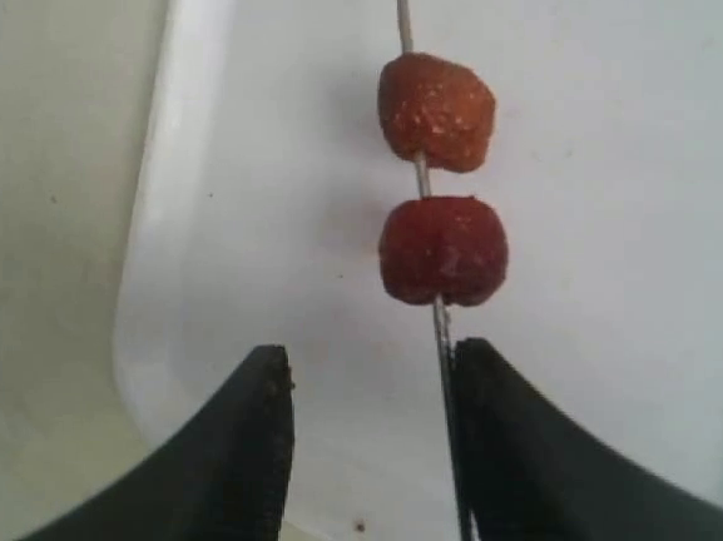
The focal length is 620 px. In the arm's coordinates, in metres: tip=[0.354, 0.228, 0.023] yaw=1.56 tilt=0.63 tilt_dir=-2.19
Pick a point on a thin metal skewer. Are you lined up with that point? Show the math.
Thin metal skewer: pixel (447, 366)
Spot straight below the gripper: (442, 353)
Error right in the image: about 0.016 m
Error up in the image: about 0.007 m (measured parallel to the ground, though from here the point appears below the landing spot)
Image right, in the arm's axes = (cos(yaw), sin(yaw)) = (cos(1.56), sin(1.56)) = (0.011, 1.000)
Image up, in the arm's axes = (-sin(yaw), cos(yaw)) = (-1.000, 0.011)
Move = error right * image right + error up * image up = 0.016 * (0.011, 1.000) + 0.007 * (-1.000, 0.011) = (-0.007, 0.016) m
Target = tip + move = (0.354, 0.228) + (-0.007, 0.016) = (0.347, 0.244) m
Distance to move = sqrt((-0.007)^2 + 0.016^2) = 0.017 m
Lined up (within 0.02 m)? 0.017 < 0.02, so yes
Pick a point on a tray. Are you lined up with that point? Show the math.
Tray: pixel (618, 51)
Spot straight below the gripper: (442, 353)
Error right in the image: about 0.038 m
Error up in the image: about 0.071 m
Image right, in the arm's axes = (cos(yaw), sin(yaw)) = (cos(1.56), sin(1.56)) = (0.011, 1.000)
Image up, in the arm's axes = (-sin(yaw), cos(yaw)) = (-1.000, 0.011)
Move = error right * image right + error up * image up = 0.038 * (0.011, 1.000) + 0.071 * (-1.000, 0.011) = (-0.071, 0.039) m
Target = tip + move = (0.354, 0.228) + (-0.071, 0.039) = (0.283, 0.267) m
Distance to move = sqrt((-0.071)^2 + 0.039^2) = 0.081 m
Lined up (within 0.02 m)? 0.081 >= 0.02, so no
